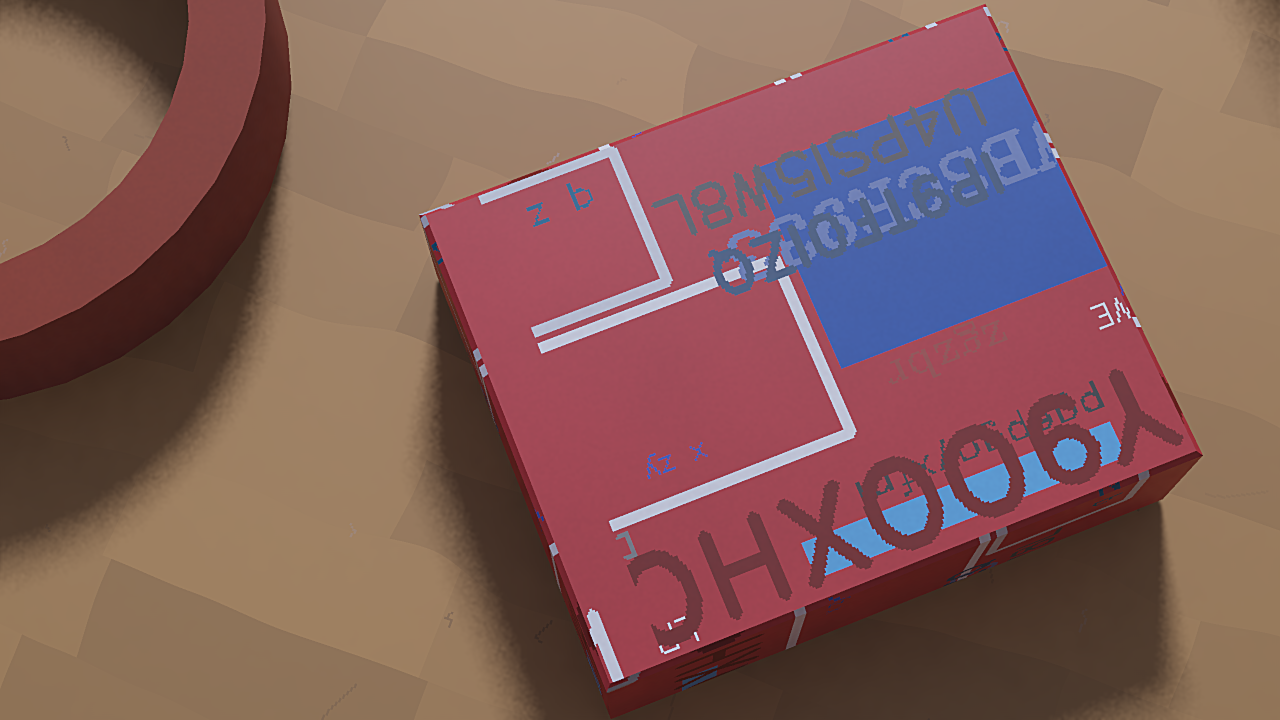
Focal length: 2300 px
Depth reading at the box @ <805, 357>, in millimetres?
Answer: 309 mm
Find the real distance, not the image one, between the spot at <803, 500> and the box @ <805, 357>. Use millimetres.
Answer: 20 mm
What's the depth of the spot at <81, 211> in this frame, in millimetres?
Answer: 345 mm
What depth does the camera see the spot at <108, 330> at, in millimetres?
Answer: 328 mm
At what distance from the camera does the spot at <895, 258> appear, in millimetres?
Answer: 313 mm
Is the spot at <803, 500> nearer than 200 mm to the camera or not? Write 1 for yes and 0 for no.
Answer: 0
